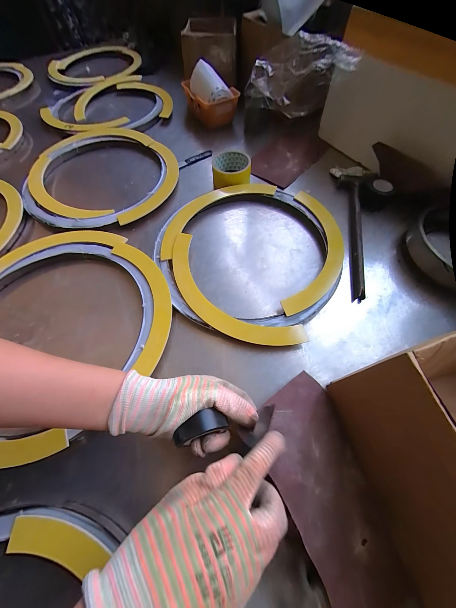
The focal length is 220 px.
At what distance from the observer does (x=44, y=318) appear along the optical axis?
14.69 inches

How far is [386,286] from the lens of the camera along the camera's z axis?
1.258 ft

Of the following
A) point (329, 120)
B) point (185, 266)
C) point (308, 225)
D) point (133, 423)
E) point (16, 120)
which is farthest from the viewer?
point (16, 120)

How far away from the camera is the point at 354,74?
1.465 feet

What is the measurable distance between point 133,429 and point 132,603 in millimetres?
108

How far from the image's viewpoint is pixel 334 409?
0.286 metres

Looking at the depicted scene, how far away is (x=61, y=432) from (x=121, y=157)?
62.8 cm

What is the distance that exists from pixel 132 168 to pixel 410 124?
67.8 centimetres

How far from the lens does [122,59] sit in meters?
0.816

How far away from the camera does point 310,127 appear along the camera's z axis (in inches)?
22.95

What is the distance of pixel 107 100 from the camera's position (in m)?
0.698

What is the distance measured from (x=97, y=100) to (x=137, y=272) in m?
0.715

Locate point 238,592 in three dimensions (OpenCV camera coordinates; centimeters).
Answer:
(0.8, 20.8, 15.9)

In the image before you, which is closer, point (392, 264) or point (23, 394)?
point (23, 394)

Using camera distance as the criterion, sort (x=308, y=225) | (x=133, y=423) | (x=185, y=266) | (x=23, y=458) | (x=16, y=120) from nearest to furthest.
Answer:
1. (x=133, y=423)
2. (x=23, y=458)
3. (x=185, y=266)
4. (x=308, y=225)
5. (x=16, y=120)

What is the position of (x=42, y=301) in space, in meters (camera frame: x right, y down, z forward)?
(-0.324, -0.004, 0.385)

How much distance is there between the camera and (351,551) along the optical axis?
0.220 m

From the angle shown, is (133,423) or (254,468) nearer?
(254,468)

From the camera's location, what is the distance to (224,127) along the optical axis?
2.013 ft

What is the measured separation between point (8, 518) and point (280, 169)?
735mm

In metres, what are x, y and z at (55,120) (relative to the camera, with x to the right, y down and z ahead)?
(-0.486, -0.517, 0.620)

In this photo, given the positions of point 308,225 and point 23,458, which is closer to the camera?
point 23,458

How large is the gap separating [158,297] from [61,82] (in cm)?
93.3
